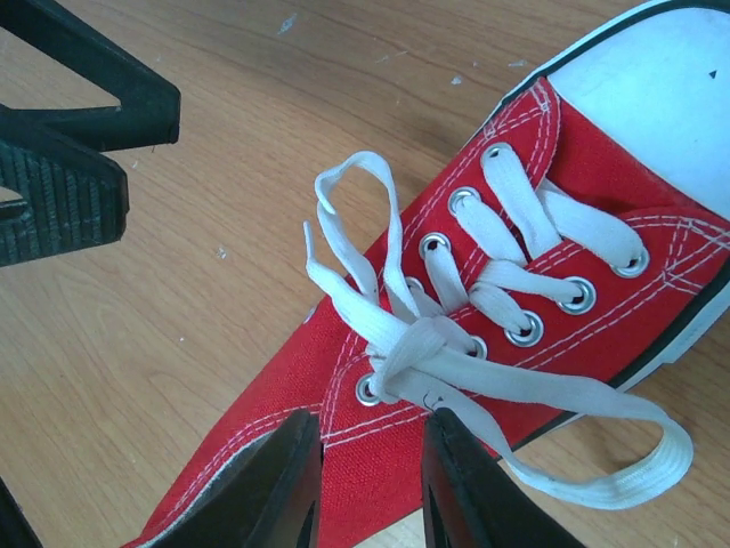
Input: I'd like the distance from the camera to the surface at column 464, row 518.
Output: 6 cm
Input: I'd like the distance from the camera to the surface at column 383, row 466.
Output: 12 cm
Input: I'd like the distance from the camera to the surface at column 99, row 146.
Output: 12 cm
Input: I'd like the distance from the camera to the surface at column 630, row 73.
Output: 12 cm
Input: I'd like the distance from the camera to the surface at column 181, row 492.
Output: 15 cm
